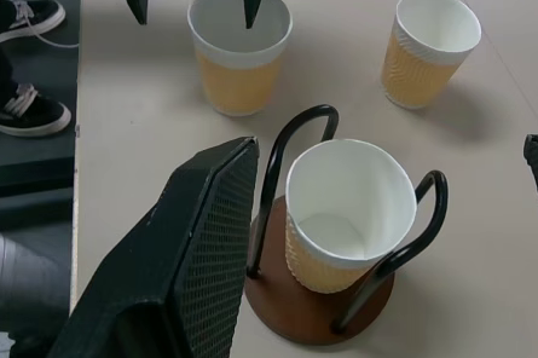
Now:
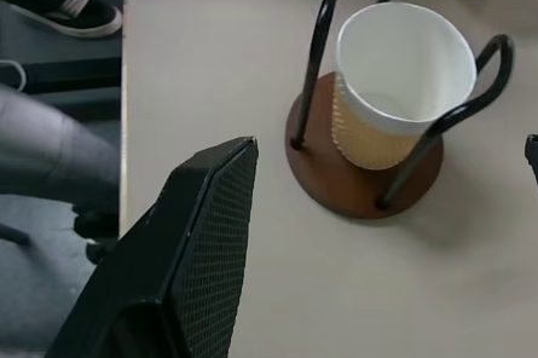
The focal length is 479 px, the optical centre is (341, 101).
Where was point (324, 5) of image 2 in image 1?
[273, 153]
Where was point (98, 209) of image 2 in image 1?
[39, 334]
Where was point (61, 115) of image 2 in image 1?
[2, 238]
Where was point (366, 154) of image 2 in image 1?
[320, 282]
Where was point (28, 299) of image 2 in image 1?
out of view
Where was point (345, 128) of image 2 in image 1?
[298, 260]
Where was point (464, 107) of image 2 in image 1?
[407, 248]
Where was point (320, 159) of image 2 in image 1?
[276, 286]
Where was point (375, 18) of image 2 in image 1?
[321, 156]
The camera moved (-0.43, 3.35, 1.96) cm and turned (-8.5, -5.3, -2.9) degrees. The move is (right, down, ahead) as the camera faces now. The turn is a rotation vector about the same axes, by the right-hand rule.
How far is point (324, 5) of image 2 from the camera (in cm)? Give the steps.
In image 1: (273, 153)
Lens distortion: small
Corrected for the turn = (273, 153) rotated by (8.5, 5.3, 2.9) degrees = (317, 79)
Parallax in y = 79 - 5 = 74 px
Pixels from centre = 79 - 101 = -22 px
Depth = (focal length * move down - pixels from centre * move ahead) / parallax = (479 * 3.35 - (-22) * 1.96) / 74 = (1604.65 - (-43.12)) / 74 = 1647.77 / 74 = 22.3 cm
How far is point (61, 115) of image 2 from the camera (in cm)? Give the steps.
In image 1: (2, 238)
Lens distortion: small
Corrected for the turn = (2, 238) rotated by (8.5, 5.3, 2.9) degrees = (68, 144)
Parallax in y = 144 - 115 = 29 px
Pixels from centre = 144 - 101 = 43 px
Depth = (focal length * move down - pixels from centre * move ahead) / parallax = (479 * 3.35 - 43 * 1.96) / 29 = (1604.65 - 84.28) / 29 = 1520.37 / 29 = 52.4 cm
